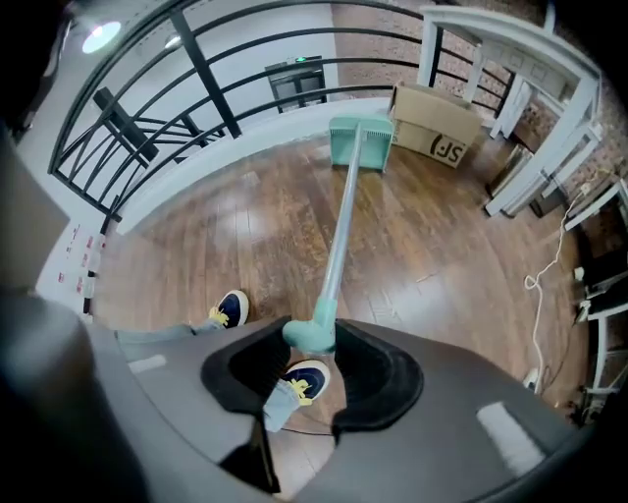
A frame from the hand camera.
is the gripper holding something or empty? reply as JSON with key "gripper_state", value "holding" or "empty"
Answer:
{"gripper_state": "holding"}
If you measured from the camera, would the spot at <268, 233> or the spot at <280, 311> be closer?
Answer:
The spot at <280, 311>.
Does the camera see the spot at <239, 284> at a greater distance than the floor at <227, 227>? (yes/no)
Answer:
No.
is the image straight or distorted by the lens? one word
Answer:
Distorted
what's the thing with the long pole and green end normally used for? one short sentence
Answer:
It's a long-handled dustpan, used for collecting swept-up dirt from the floor.
